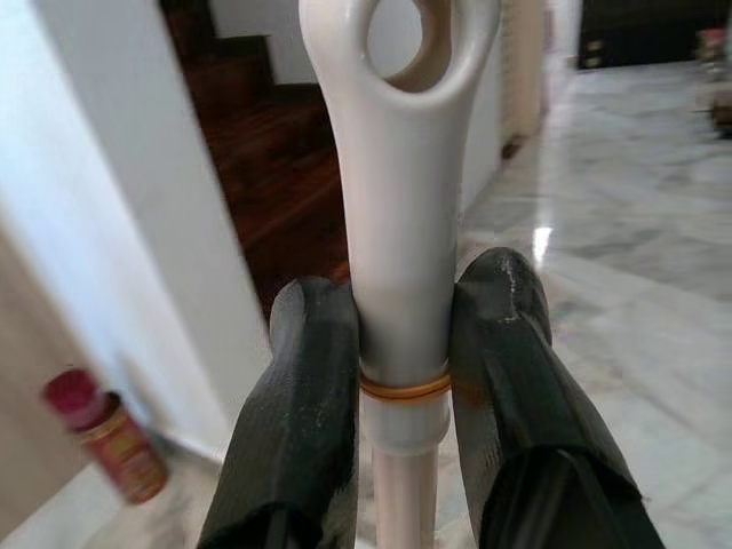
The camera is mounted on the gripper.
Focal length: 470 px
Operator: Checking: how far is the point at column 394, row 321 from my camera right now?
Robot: 8.7 cm.
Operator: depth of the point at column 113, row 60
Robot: 54.5 cm.
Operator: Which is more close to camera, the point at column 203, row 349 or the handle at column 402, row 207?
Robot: The handle at column 402, row 207.
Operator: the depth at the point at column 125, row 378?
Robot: 98.7 cm.
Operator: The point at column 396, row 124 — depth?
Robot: 6.6 cm.
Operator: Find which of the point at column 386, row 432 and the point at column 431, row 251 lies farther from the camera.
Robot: The point at column 386, row 432.
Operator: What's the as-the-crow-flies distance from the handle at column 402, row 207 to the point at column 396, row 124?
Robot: 1.4 cm.
